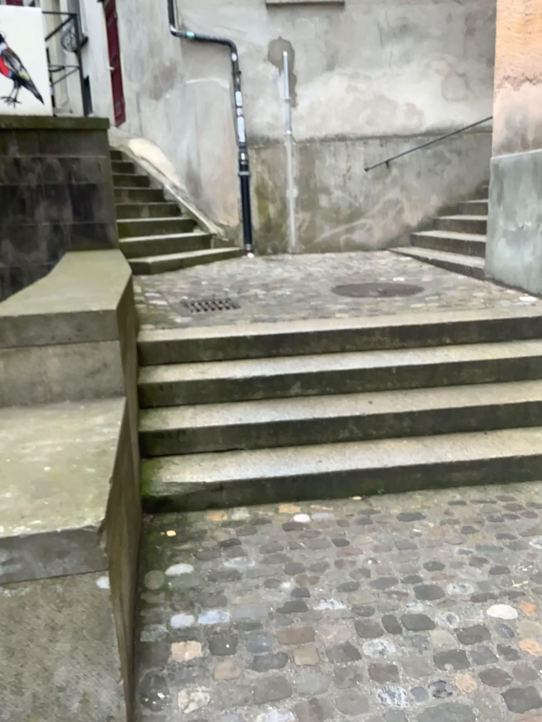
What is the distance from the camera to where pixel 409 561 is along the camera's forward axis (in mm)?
2305

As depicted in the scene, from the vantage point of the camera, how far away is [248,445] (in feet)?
9.83

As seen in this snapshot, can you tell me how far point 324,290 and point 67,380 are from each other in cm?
260

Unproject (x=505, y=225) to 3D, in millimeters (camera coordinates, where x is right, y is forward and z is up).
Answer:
(1769, 4543, 958)

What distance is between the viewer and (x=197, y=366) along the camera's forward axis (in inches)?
134

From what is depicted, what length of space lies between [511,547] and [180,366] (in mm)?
1901

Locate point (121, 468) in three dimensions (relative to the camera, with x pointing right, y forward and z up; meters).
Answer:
(-0.49, 1.98, -0.38)

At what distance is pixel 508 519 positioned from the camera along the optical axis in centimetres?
257

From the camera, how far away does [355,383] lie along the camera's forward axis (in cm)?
335

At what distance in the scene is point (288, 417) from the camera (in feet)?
10.3

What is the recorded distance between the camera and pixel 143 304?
4.34 m

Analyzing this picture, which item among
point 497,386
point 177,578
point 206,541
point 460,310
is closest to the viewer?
point 177,578

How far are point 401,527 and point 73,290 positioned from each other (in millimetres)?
1720

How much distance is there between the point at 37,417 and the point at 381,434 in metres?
1.69

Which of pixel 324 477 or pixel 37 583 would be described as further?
pixel 324 477

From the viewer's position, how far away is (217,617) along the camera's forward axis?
2.03 meters

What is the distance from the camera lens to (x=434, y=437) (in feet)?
10.0

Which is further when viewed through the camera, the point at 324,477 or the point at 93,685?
the point at 324,477

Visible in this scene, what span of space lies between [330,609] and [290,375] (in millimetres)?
1525

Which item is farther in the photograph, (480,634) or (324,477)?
(324,477)

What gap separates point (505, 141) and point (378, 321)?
1.86 m

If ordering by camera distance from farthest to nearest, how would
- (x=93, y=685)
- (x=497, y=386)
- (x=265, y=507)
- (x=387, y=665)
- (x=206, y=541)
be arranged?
(x=497, y=386)
(x=265, y=507)
(x=206, y=541)
(x=387, y=665)
(x=93, y=685)

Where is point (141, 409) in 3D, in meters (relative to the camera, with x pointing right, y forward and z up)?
(-0.67, 3.17, -0.29)
